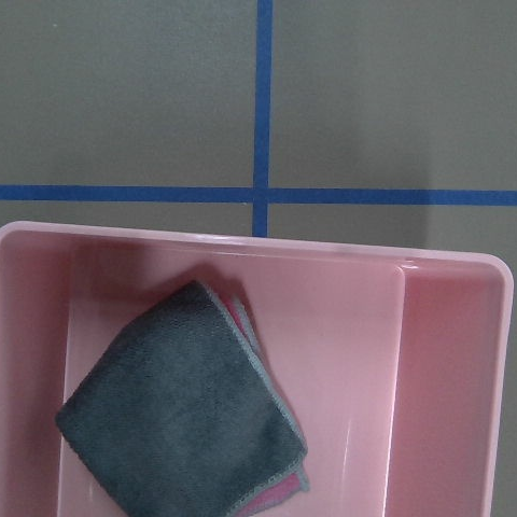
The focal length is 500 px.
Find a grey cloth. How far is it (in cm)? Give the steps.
Position in the image: (178, 422)
Edges: (97, 478), (260, 363)
Apparent size = √((260 − 97)² + (478 − 363)²) = 199 px
Real size ≈ 12.0 cm
Depth = focal length × real size ÷ apparent size = 500 × 12.0 ÷ 199 = 30.2 cm
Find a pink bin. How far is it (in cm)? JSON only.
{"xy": [383, 339], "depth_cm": 33.4}
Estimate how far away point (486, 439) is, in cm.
23.9
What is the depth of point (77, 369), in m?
0.34
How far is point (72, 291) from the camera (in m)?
0.33
